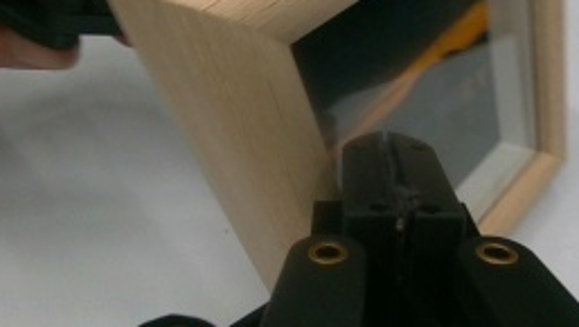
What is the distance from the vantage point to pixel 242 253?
0.591 ft

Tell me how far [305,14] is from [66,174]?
0.520ft

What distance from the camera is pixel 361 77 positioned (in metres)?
0.103

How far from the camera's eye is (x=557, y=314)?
0.185 feet

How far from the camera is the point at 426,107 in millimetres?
135

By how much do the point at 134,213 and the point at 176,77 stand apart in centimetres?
12.1

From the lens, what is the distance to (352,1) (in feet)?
0.288

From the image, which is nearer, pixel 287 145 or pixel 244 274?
pixel 287 145

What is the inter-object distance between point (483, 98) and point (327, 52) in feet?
0.286

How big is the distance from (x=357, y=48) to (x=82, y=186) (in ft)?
0.478

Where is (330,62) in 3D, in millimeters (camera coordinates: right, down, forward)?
(8, -20, 95)

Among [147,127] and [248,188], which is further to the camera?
[147,127]

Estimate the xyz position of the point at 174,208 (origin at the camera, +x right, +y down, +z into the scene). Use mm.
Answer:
(-44, 17, 194)

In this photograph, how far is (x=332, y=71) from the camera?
0.096 m

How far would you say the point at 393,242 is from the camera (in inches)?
3.01

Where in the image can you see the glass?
(456, 84)

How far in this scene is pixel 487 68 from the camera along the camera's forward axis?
15.6 cm

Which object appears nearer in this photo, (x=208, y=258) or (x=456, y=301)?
(x=456, y=301)
